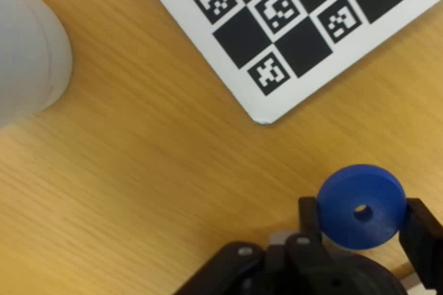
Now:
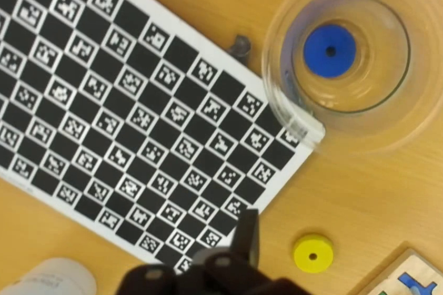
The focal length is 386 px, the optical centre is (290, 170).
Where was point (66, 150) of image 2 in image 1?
out of view
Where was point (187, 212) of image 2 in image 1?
out of view
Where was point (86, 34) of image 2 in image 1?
out of view
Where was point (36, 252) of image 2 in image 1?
out of view
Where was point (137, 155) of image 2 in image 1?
out of view
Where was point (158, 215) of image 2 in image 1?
out of view
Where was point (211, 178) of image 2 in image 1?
out of view
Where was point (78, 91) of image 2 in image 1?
out of view
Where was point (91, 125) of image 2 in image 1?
out of view
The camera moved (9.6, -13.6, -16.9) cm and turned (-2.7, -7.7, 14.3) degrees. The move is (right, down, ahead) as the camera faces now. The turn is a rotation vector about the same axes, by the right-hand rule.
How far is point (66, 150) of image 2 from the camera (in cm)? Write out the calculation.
In image 1: out of view, so can't triangulate
Estimated depth ≈ 31.0 cm
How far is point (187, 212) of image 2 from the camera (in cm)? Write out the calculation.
In image 1: out of view, so can't triangulate
Estimated depth ≈ 32.8 cm
